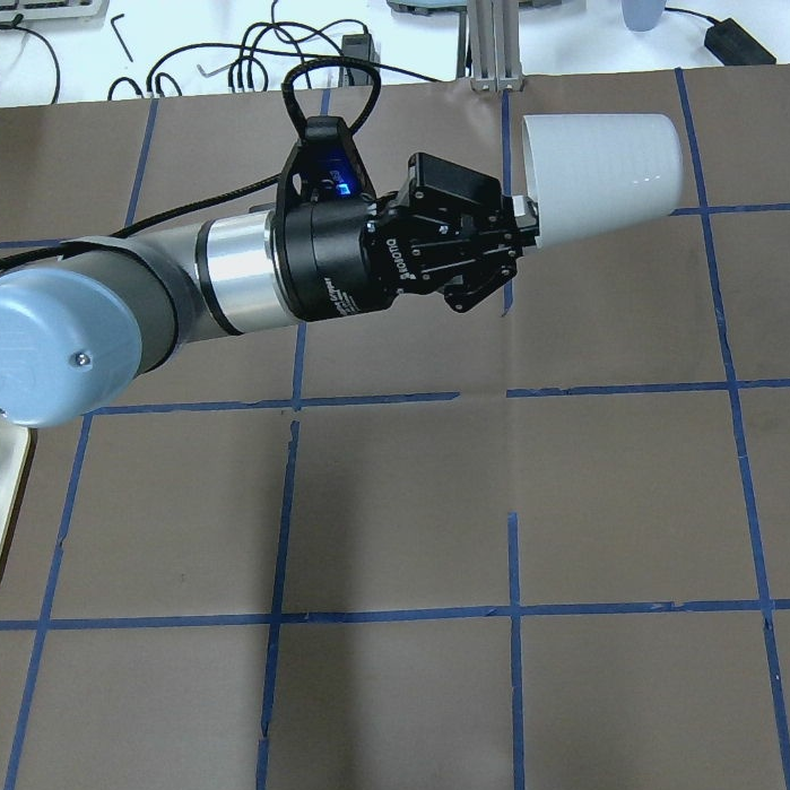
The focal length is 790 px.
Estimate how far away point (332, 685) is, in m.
0.767
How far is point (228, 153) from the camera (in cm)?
104.8
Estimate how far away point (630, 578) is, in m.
0.793
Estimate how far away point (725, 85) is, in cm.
104.7
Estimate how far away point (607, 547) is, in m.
0.805
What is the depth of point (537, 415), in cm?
87.0
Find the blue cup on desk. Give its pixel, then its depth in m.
(640, 15), 1.179 m
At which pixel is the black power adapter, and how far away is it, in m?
(730, 42), 1.155 m
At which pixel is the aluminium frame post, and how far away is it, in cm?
(495, 44), 99.7 cm
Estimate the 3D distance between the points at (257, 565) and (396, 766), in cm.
24.5
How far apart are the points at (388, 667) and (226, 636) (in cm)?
16.9
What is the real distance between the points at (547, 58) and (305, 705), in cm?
96.7
